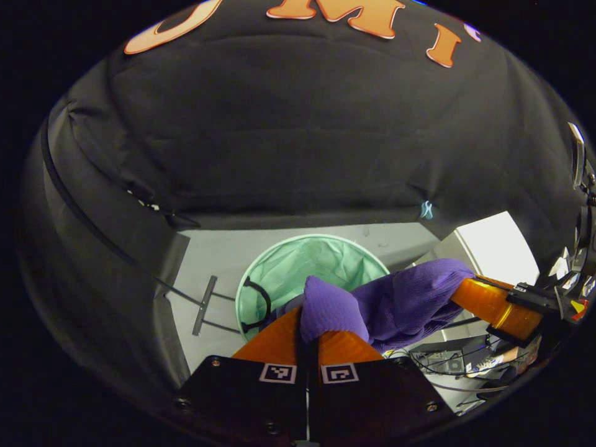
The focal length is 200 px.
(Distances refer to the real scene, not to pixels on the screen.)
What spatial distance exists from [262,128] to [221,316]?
0.42 meters

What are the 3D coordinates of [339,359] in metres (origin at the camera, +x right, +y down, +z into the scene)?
(0.020, 0.079, 0.078)

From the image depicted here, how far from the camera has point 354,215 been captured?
1.698 feet

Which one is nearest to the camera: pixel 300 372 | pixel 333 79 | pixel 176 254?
pixel 300 372

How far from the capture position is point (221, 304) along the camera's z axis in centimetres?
36.9

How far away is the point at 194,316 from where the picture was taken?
0.34 m

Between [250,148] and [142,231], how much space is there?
302 millimetres

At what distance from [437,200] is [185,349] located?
0.83 m

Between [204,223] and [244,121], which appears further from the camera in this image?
[204,223]

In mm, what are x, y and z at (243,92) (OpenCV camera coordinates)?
(-88, -230, 237)

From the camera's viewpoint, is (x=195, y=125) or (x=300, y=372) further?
(x=195, y=125)

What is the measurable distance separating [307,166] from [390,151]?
188 mm

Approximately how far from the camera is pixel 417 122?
0.31 metres

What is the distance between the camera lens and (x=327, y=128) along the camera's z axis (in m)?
0.32

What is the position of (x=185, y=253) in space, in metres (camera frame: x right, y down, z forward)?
(-0.280, 0.083, 0.431)

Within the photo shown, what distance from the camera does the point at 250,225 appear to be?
480 millimetres

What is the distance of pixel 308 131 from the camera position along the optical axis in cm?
31.6

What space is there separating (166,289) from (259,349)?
0.41 metres

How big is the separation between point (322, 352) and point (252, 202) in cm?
38.5

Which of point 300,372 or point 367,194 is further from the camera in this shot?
point 367,194

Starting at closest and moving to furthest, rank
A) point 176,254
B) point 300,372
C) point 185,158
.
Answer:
point 300,372 → point 185,158 → point 176,254

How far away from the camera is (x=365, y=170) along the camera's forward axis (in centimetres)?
40.7

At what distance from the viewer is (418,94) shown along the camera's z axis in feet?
0.84
